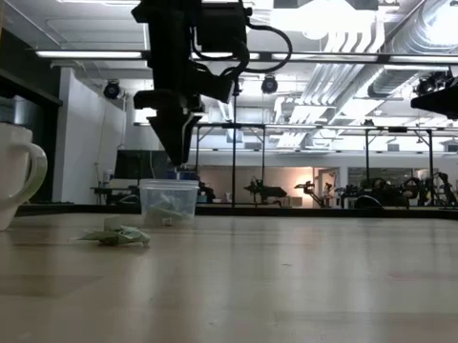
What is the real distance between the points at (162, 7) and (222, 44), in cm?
8.9
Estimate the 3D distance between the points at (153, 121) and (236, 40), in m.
0.160
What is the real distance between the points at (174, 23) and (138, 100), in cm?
12.7
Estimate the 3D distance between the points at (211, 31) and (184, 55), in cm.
4.8
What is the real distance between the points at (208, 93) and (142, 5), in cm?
14.1
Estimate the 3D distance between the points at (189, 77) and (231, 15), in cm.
10.2
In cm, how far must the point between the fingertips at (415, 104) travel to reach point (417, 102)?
0.5
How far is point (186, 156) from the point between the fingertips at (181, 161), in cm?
2.1
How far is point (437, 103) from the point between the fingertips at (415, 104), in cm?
2.5
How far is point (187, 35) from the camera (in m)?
0.423
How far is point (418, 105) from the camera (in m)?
0.412
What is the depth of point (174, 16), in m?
0.408
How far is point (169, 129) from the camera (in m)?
0.423
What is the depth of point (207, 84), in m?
0.421
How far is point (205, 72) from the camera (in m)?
0.420
